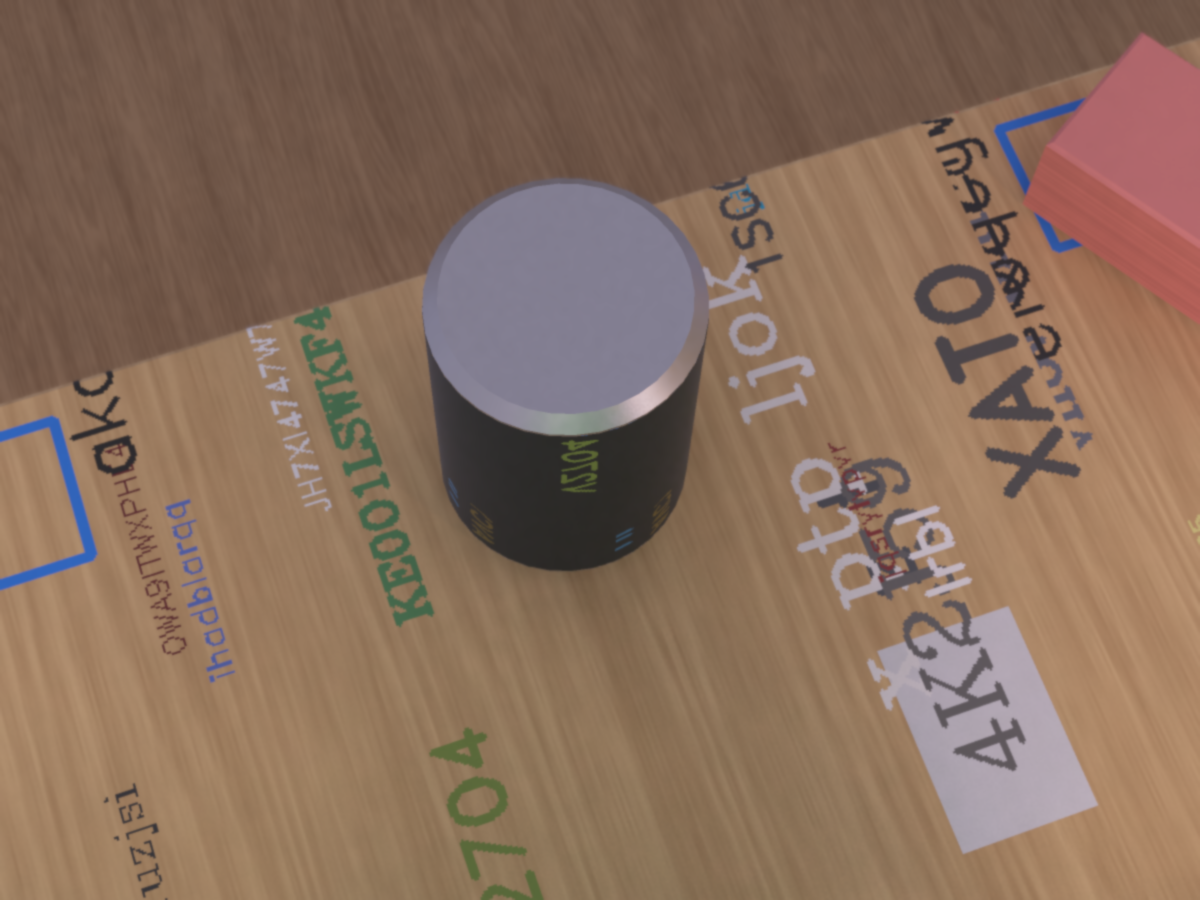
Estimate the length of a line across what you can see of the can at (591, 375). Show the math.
Actual size ≈ 7.0 cm
Endpoints: (430, 375), (700, 375)
Size in pixels = 700 - 430 = 270 px
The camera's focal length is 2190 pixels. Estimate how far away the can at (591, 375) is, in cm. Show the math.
Depth = focal length × actual size / size in pixels = 2190 × 7.0 / 270 = 56.8 cm
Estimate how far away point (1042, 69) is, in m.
1.68
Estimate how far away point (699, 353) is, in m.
0.56
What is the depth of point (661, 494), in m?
0.62
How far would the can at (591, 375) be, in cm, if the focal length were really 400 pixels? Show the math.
Depth = focal length × actual size / size in pixels = 400 × 7.0 / 270 = 10.4 cm
